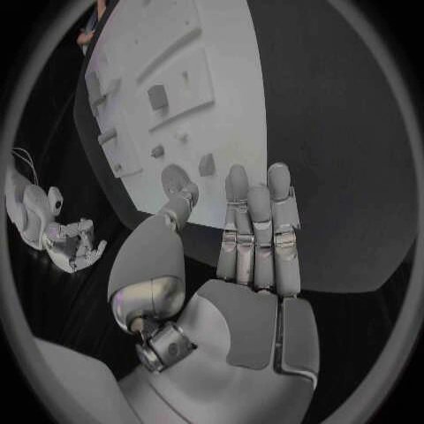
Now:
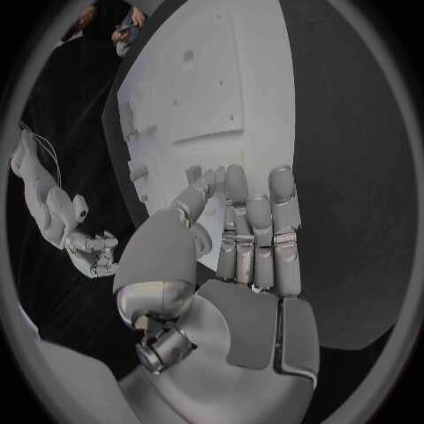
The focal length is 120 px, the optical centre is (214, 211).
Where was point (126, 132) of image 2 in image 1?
[94, 100]
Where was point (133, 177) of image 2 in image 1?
[102, 140]
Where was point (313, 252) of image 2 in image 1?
[310, 147]
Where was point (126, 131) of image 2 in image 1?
[94, 99]
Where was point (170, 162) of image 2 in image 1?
[136, 107]
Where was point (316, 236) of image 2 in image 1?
[309, 122]
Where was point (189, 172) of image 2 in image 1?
[151, 91]
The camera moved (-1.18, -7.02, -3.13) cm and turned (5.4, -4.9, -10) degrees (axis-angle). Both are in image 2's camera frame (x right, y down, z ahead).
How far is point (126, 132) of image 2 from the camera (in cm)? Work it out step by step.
Match in image 1: (94, 100)
Lens distortion: too large to triangulate
Depth ≈ 19.2 cm
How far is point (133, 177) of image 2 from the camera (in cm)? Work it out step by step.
Match in image 1: (102, 140)
Lens distortion: too large to triangulate
Depth ≈ 20.7 cm
